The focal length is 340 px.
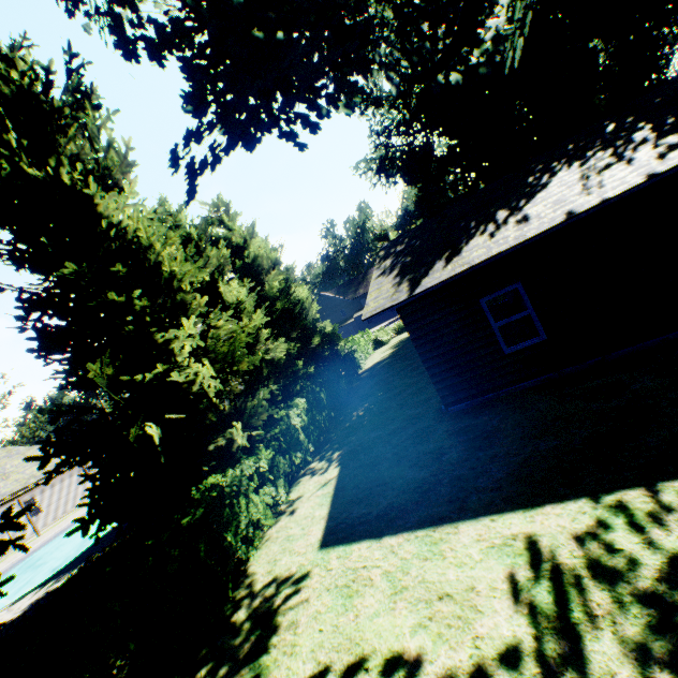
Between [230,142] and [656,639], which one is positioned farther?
[230,142]

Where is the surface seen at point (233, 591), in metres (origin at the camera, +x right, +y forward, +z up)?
(-2.08, 6.81, -5.00)

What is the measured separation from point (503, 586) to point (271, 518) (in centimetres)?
562

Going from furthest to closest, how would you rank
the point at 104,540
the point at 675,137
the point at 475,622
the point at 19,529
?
the point at 104,540
the point at 19,529
the point at 675,137
the point at 475,622

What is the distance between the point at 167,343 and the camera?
986 cm

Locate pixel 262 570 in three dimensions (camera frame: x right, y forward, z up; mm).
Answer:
(-1559, 7027, -4723)

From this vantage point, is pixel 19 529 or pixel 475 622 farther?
pixel 19 529

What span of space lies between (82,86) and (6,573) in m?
25.3

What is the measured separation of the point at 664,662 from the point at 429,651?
2153 millimetres

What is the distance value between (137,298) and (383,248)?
9.05 meters

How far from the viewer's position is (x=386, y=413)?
12.7 meters

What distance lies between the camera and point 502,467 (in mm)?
6419

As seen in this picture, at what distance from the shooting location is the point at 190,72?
697 centimetres

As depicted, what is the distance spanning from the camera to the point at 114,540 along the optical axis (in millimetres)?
14044

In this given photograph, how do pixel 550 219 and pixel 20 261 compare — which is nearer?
pixel 550 219

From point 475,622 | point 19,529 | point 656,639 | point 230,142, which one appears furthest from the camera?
point 19,529

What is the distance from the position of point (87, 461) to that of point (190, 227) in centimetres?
990

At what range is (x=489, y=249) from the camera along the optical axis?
777 cm

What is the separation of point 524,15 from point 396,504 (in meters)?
27.8

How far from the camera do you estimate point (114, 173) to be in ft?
35.5

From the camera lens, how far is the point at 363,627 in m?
4.62

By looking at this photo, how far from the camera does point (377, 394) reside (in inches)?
635

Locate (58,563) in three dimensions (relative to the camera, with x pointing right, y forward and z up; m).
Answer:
(-17.69, 21.78, -14.20)
